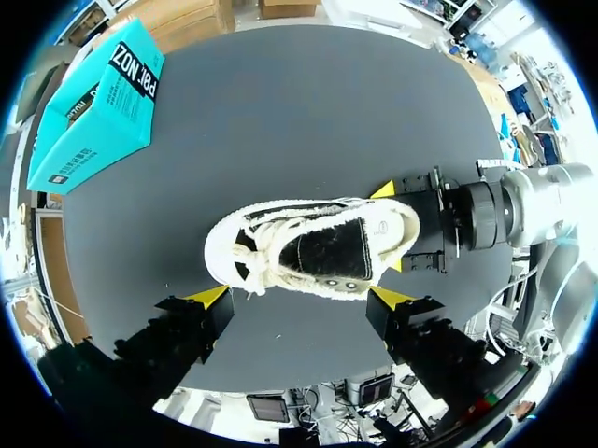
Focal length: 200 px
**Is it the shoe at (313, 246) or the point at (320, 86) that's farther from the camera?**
The point at (320, 86).

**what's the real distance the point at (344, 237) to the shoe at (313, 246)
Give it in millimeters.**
27 mm.

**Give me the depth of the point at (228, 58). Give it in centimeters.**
24.7 cm.

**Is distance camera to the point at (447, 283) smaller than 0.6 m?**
Yes.

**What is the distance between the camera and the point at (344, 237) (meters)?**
0.163 m.

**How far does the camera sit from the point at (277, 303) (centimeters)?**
25.0 cm.

